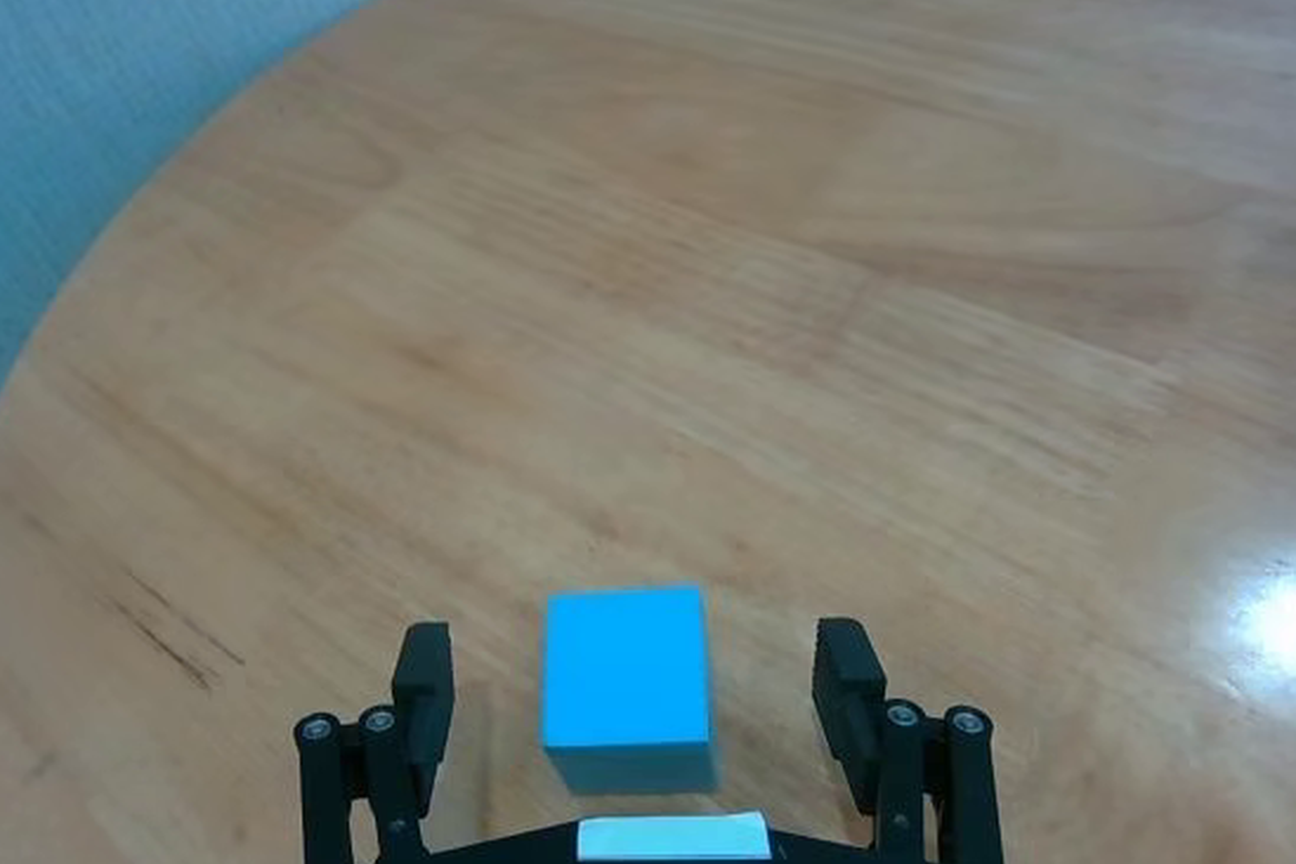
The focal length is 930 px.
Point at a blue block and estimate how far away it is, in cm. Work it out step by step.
Pixel: (624, 652)
Endpoints: (624, 592), (629, 792)
Apparent span = √((629 − 624)² + (792 − 592)²) = 200 px
Actual span ≈ 3.9 cm
Depth = focal length × actual span ÷ apparent span = 930 × 3.9 ÷ 200 = 18.1 cm
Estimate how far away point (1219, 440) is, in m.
0.212
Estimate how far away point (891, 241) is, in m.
0.270
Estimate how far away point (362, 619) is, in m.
0.222
